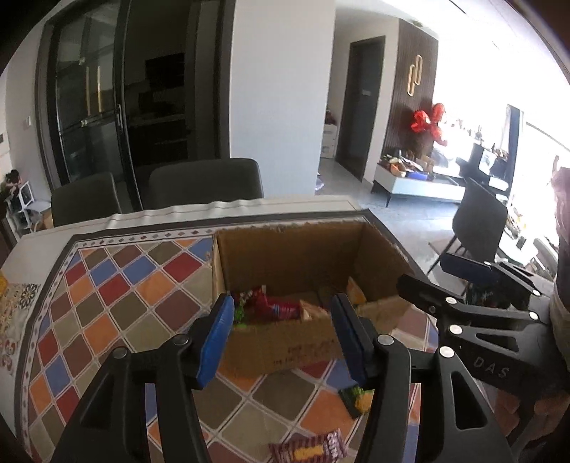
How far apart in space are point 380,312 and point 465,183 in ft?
11.628

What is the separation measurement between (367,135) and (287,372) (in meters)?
3.165

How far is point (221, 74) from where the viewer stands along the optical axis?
3.014 ft

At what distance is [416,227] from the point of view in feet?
6.530

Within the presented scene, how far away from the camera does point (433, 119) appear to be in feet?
6.181

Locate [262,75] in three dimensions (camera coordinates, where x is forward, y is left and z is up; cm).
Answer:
(97.7, 11.6, 94.6)

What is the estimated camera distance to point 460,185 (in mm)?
2286

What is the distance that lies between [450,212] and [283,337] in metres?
3.263

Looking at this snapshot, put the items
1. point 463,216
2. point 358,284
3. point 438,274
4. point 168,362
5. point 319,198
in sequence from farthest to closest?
point 438,274 → point 463,216 → point 319,198 → point 358,284 → point 168,362

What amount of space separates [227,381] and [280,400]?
0.255ft

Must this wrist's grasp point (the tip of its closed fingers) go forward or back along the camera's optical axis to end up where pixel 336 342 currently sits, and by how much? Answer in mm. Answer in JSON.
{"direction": "forward", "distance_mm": 102}

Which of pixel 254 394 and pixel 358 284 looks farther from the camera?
pixel 358 284

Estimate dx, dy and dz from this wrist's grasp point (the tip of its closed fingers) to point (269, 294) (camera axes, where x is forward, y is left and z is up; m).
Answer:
(0.236, 0.022, -0.054)

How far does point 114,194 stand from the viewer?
2.031ft

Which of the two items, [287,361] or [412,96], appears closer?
[287,361]

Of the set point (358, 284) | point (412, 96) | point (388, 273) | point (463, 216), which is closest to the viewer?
point (388, 273)

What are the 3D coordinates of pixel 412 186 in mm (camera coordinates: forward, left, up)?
(2110, -1469, 627)

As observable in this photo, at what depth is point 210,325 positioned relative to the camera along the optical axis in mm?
90

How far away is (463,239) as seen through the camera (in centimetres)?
107.9

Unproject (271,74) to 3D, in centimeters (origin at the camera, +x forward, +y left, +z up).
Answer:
(98.5, 6.2, 95.7)

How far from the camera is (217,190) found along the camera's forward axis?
64.5 centimetres

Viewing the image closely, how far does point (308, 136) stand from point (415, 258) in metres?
1.308

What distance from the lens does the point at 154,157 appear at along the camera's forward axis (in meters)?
2.693

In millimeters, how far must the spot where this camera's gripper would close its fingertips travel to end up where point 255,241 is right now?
171

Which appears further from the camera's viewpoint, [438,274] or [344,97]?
[344,97]

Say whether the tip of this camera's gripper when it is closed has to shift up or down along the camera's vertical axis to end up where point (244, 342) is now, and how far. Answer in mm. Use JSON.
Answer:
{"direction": "down", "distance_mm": 57}

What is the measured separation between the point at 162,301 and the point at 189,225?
240 mm
